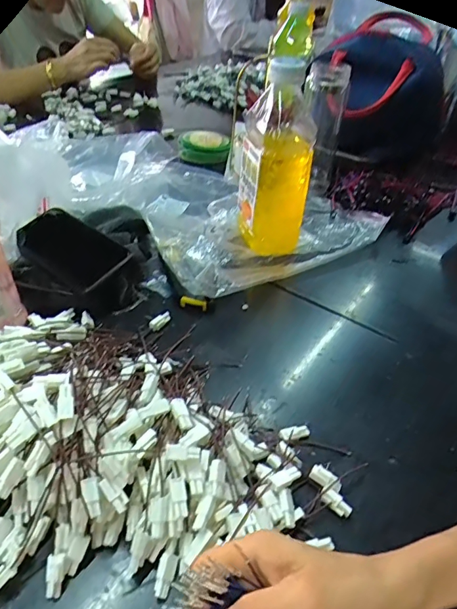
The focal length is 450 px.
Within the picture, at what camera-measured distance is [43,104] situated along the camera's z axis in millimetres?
1057

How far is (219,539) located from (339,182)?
620 mm

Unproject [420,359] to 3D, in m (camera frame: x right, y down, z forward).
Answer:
(0.207, 0.060, 0.484)

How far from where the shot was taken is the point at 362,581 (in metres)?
0.245

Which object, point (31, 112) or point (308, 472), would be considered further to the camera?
point (31, 112)

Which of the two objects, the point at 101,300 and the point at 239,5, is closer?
the point at 101,300

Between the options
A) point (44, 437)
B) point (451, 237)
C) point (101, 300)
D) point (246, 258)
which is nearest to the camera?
point (44, 437)

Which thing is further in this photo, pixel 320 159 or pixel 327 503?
pixel 320 159

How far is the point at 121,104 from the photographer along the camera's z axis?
1080mm

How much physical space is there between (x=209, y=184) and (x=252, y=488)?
21.42 inches

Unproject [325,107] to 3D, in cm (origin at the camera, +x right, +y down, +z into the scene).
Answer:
(16.0, -32.5, 74.3)

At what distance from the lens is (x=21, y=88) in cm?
104.8

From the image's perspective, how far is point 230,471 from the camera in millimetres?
346

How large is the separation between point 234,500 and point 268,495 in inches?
0.98

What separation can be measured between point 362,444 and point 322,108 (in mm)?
566

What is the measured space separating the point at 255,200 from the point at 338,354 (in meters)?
0.224

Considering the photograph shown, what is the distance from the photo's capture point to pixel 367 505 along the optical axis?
0.352 metres

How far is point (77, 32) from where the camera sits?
4.267 ft

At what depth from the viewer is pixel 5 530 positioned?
1.027 ft

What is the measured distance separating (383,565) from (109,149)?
755 mm

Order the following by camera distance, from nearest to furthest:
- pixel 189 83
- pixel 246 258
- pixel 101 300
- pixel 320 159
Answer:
pixel 101 300
pixel 246 258
pixel 320 159
pixel 189 83

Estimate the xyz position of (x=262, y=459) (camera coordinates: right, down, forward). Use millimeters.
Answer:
(28, 127, 369)

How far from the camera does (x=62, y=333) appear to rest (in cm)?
39.9
